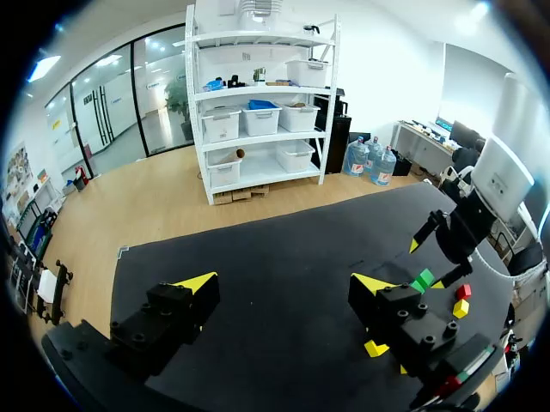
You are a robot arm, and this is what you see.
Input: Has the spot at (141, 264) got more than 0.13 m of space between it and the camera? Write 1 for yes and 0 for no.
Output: 1
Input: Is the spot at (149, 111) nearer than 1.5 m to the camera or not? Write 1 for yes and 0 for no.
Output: 0
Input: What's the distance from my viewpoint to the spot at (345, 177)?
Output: 2.01 m.
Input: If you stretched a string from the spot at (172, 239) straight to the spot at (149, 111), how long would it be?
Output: 2.97 m.
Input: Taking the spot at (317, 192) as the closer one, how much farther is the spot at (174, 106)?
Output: 0.36 m.
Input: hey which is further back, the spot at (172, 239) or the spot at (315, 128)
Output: The spot at (315, 128).
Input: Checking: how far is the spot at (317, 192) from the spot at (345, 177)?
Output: 0.51 m.
